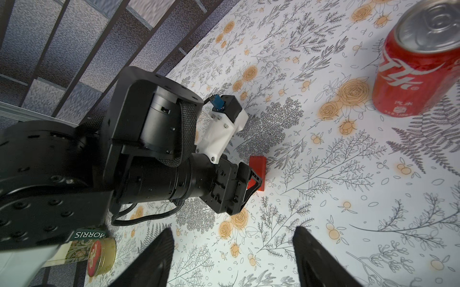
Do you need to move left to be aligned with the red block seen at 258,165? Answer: No
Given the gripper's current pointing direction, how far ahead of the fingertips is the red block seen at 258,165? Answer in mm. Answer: 190 millimetres forward.
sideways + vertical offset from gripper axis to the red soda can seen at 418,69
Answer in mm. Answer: Shift 172 millimetres to the right and 79 millimetres up.
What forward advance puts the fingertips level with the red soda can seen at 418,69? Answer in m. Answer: Still 0.102 metres.
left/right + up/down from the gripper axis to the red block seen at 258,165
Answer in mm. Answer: The alignment correction needed for the red block seen at 258,165 in the gripper's own frame is 46 millimetres to the right and 78 millimetres down.
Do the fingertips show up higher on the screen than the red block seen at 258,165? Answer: No.
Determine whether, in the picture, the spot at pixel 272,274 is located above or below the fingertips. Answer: The spot at pixel 272,274 appears below the fingertips in the picture.
